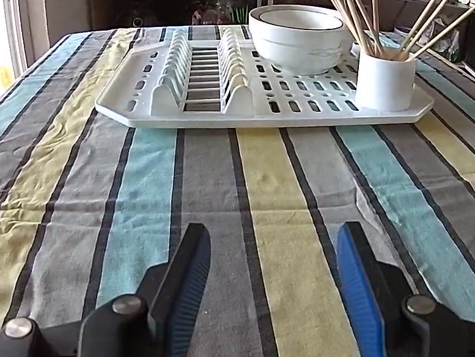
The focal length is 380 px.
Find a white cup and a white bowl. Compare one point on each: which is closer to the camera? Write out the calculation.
White cup: pixel (384, 80), depth ≈ 39.9 cm
White bowl: pixel (302, 38), depth ≈ 44.9 cm
Depths: 39.9 < 44.9
Answer: white cup
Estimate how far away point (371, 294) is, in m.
0.08
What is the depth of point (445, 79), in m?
0.57
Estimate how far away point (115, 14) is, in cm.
149.9
